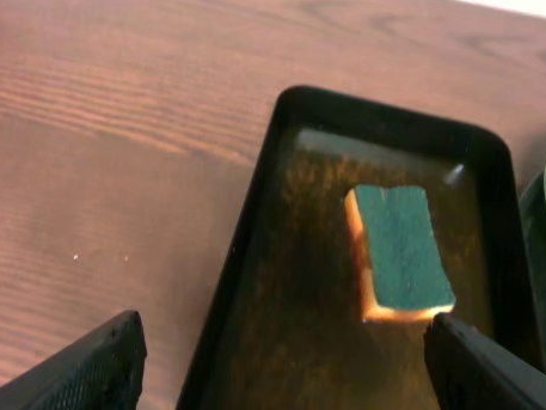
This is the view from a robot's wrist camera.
Where, right or left, would the sponge be in a left-right mirrored copy of the picture? left
Which side of the image has the sponge in it, right or left? right
